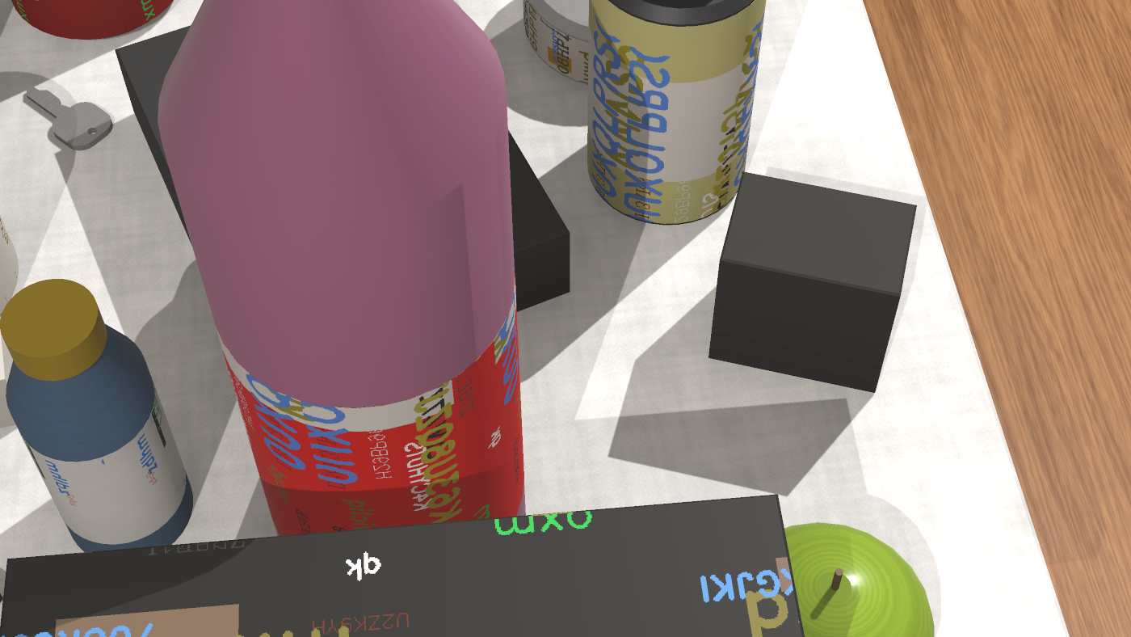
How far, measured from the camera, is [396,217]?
1.354 feet

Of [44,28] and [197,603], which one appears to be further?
[44,28]

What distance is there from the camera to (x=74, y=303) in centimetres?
53.7

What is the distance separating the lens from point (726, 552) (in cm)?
43.8

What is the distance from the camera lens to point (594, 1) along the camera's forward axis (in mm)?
631

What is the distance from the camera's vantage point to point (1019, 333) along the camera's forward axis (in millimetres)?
1577

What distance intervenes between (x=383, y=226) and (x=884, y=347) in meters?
0.28

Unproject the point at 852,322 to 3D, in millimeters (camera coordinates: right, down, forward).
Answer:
(105, 2, 627)

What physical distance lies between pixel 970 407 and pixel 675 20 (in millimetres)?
187

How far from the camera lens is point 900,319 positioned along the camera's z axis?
2.231 feet

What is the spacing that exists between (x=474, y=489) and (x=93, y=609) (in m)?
0.14

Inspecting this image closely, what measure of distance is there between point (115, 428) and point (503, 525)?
17.2cm

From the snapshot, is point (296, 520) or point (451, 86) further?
point (296, 520)

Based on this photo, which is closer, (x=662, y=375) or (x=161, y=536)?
(x=161, y=536)

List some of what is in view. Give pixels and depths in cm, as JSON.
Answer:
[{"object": "key", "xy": [73, 120], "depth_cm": 73.8}, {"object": "box", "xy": [810, 280], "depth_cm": 61.4}]

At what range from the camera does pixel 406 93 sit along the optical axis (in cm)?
40.3

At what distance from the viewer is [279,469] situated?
20.51 inches

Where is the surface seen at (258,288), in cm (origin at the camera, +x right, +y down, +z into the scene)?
(-7.8, -0.8, 43.6)
